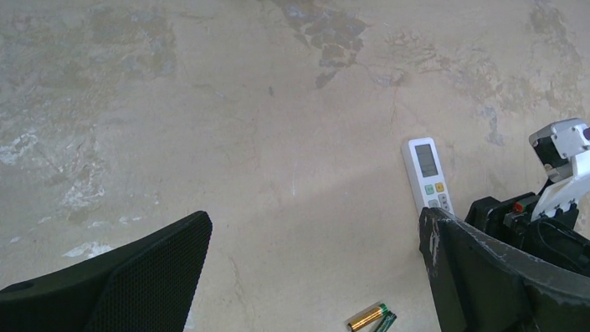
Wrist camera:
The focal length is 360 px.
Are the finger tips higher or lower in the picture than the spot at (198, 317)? Higher
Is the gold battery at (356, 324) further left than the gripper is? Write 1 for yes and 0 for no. 0
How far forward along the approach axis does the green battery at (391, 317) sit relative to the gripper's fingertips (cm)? Approx. 3.8 cm
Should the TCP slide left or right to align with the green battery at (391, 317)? Right
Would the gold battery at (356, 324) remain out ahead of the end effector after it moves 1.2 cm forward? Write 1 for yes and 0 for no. 1
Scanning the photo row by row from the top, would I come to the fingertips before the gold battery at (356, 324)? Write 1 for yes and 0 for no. 1
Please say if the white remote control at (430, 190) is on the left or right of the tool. Right
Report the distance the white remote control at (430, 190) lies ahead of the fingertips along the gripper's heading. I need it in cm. Approx. 15.8 cm
